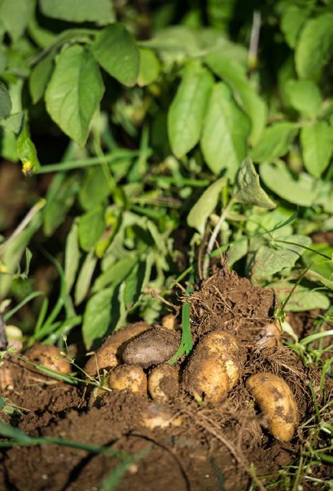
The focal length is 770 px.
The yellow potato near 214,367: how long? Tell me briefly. It comes to about 0.083 metres.
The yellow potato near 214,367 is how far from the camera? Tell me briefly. 0.857 metres.
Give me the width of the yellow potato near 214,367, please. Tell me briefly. Around 0.059 metres, I'd say.
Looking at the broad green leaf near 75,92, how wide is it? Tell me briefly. Best guess: 0.072 metres.
